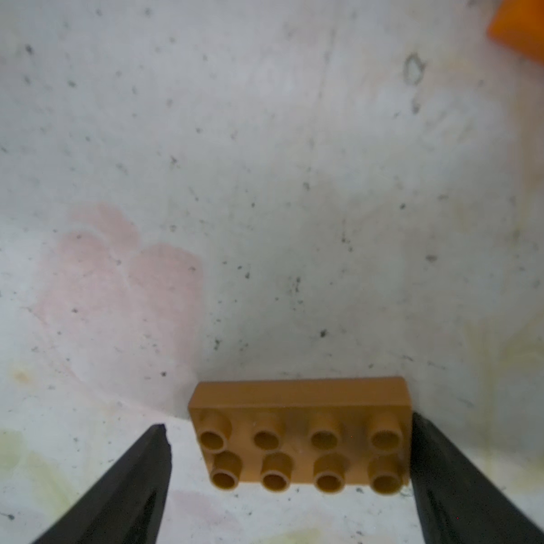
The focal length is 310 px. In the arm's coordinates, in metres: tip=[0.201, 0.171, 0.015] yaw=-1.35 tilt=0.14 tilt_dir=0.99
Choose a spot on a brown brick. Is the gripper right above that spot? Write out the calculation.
Brown brick: pixel (301, 438)
Where the gripper would land: (287, 440)
Offset right in the image ≈ 0.005 m
Offset up in the image ≈ 0.004 m
Image right, in the arm's axes = (cos(yaw), sin(yaw)) = (cos(-1.35), sin(-1.35)) = (0.219, -0.976)
Image up, in the arm's axes = (-sin(yaw), cos(yaw)) = (0.976, 0.219)
Move = offset right × image right + offset up × image up = 0.005 × (0.219, -0.976) + 0.004 × (0.976, 0.219) = (0.005, -0.004) m
Goal = tip + move = (0.201, 0.171) + (0.005, -0.004) = (0.206, 0.167) m
Length of the move = √(0.005² + (-0.004)²) = 0.006 m
Lined up (within 0.02 m)? 0.006 < 0.02, so yes
